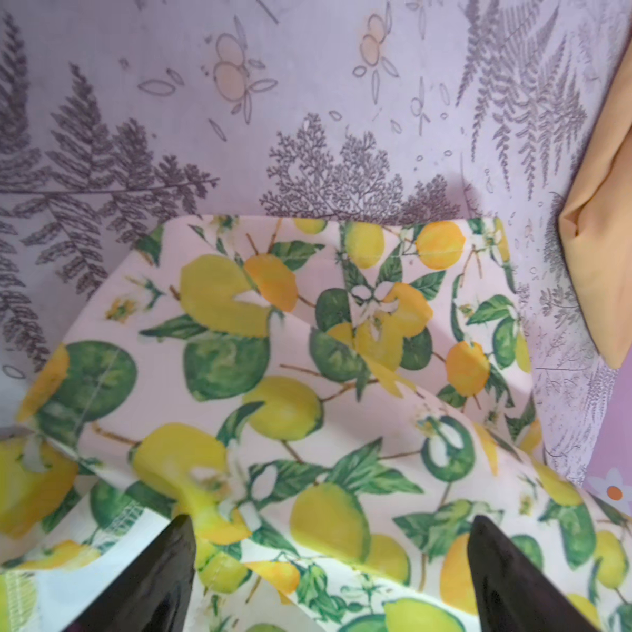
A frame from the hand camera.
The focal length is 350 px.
Reaching the lemon-print skirt located at (282, 385) means the fingers travel 1 inch left, 1 inch up and 1 inch forward.
